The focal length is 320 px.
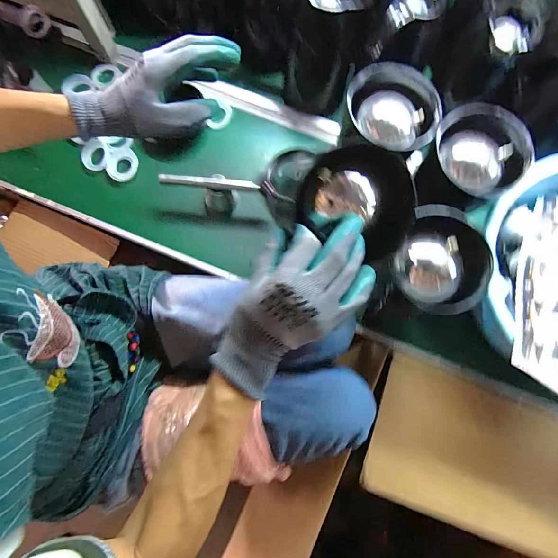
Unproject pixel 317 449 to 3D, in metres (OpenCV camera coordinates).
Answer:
(0.050, 0.221, 0.414)

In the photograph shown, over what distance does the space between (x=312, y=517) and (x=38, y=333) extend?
45.5cm

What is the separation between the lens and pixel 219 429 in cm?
29.2

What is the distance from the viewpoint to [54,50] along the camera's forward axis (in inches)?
27.05

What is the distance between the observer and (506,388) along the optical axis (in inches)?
21.64

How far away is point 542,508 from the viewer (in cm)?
47.4

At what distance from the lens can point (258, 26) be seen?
611 millimetres

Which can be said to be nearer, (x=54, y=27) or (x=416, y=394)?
(x=416, y=394)

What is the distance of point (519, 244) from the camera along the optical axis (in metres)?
0.533

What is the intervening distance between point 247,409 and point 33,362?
0.213 metres

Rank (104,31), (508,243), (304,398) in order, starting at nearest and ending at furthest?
(304,398)
(508,243)
(104,31)

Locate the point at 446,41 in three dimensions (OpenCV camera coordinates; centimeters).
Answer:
(28.7, -40.6, 54.7)

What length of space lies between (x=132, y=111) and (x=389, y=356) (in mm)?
501

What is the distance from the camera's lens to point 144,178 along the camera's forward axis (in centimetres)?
61.9

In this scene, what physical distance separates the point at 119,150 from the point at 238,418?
0.565 metres

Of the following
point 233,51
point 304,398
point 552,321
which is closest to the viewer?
point 233,51

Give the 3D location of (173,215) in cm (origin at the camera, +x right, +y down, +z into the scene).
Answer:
(-20.0, -11.9, 60.4)

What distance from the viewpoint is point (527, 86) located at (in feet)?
1.745

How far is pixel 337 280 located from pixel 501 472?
45.8 centimetres

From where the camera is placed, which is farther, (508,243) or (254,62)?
(254,62)

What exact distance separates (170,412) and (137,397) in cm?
5.3

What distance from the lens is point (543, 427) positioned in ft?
1.723

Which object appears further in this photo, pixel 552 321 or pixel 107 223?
pixel 107 223
